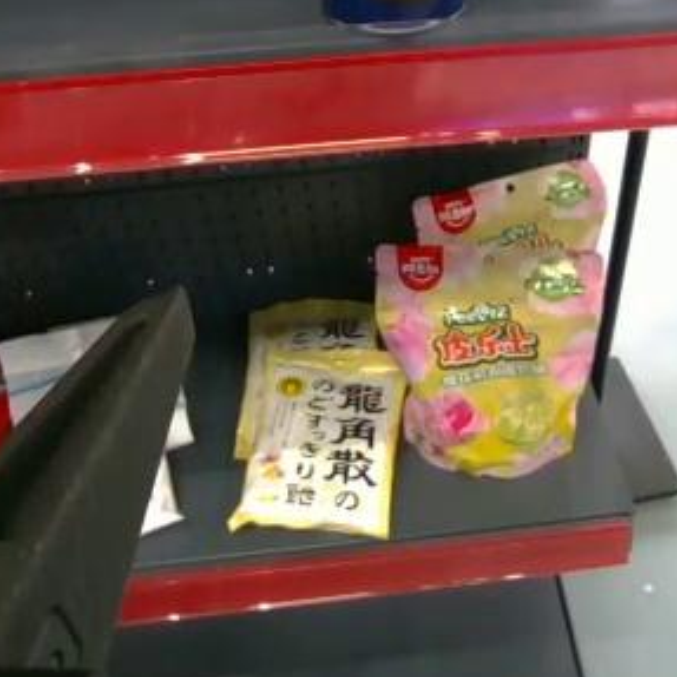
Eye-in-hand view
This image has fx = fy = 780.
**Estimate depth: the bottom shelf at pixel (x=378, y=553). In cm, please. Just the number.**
63.6

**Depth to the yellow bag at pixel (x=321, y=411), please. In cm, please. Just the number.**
69.9

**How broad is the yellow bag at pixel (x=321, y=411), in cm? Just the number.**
12.3

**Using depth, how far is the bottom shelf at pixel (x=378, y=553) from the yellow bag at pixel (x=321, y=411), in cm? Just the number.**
13.9

